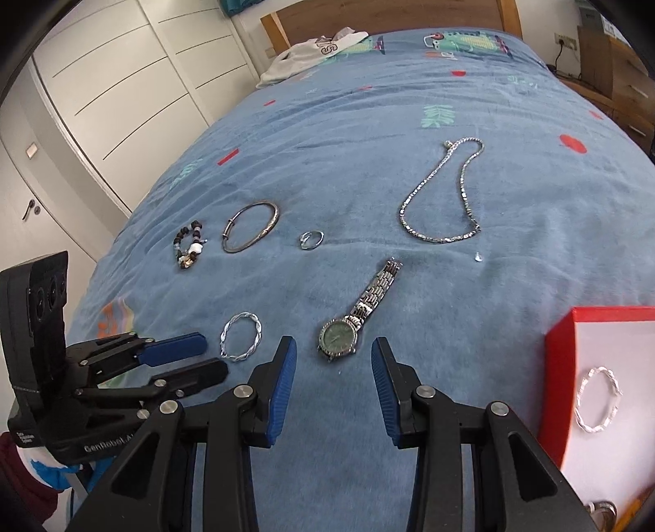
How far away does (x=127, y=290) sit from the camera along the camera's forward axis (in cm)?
27.9

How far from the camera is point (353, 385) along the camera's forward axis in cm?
12.9

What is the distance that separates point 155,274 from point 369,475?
321 millimetres

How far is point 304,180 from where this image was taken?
25.4 centimetres

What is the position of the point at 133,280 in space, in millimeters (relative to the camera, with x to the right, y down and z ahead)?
(-297, 3, 288)

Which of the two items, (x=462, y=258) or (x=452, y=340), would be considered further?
(x=462, y=258)

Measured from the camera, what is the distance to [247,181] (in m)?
0.301

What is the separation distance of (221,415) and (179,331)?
7.02 inches

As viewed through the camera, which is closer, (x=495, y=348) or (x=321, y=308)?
(x=495, y=348)

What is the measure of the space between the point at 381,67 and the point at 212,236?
0.721 m

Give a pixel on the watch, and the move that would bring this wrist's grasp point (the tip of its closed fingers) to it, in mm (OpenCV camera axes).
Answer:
(339, 337), offset (3, -1, 19)

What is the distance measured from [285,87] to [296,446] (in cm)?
102.8

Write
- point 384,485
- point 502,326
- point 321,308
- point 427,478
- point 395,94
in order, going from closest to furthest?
point 427,478 → point 384,485 → point 502,326 → point 321,308 → point 395,94

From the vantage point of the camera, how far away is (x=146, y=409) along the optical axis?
9.0 cm

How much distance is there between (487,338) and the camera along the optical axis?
116 mm

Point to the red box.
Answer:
[593,369]

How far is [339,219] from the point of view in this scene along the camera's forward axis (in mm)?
204

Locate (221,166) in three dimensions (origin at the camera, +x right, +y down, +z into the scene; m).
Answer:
(-0.194, -0.195, 0.375)

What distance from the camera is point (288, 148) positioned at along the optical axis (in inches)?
12.40
